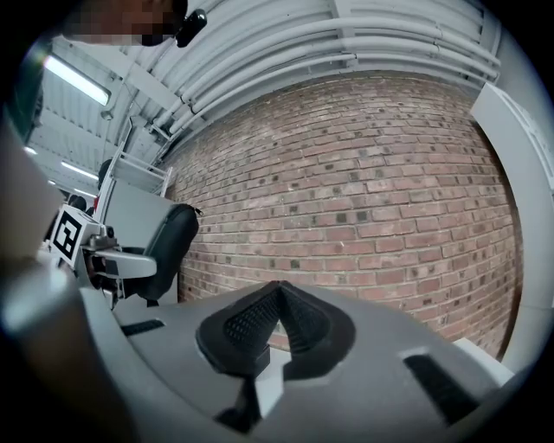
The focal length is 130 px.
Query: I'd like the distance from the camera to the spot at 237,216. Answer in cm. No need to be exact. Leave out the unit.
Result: 70
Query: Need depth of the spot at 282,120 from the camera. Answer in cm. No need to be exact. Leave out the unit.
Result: 75
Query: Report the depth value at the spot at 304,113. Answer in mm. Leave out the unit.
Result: 696
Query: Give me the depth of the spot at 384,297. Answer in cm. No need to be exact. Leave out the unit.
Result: 36
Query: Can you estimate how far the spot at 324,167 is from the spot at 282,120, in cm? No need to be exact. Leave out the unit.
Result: 49
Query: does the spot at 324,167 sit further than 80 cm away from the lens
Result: no
